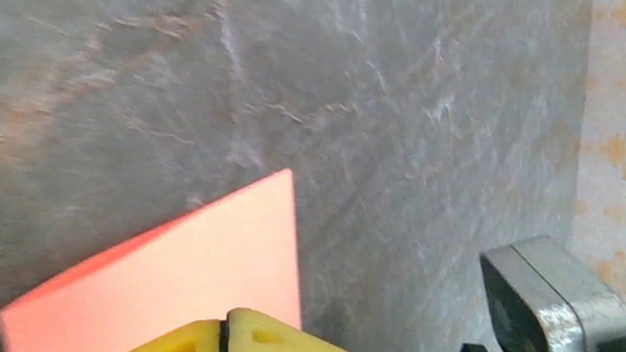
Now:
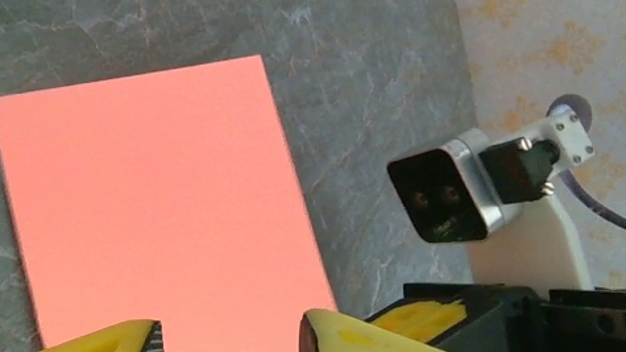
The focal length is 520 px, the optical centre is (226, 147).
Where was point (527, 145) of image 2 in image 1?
moved
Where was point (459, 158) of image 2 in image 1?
moved
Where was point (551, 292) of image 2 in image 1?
moved
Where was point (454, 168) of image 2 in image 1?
moved
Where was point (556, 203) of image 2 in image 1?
moved
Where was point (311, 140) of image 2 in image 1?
[427, 260]
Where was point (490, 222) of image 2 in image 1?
moved
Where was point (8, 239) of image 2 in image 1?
out of view
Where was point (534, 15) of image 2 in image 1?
out of view
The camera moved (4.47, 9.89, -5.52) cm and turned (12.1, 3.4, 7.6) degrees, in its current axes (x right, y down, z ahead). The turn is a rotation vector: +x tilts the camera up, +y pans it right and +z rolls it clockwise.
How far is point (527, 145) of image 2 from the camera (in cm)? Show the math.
In image 1: it moved, so can't triangulate
Depth by eye ~ 18.9 cm
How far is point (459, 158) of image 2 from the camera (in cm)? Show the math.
In image 1: it moved, so can't triangulate
Depth by eye ~ 19.6 cm
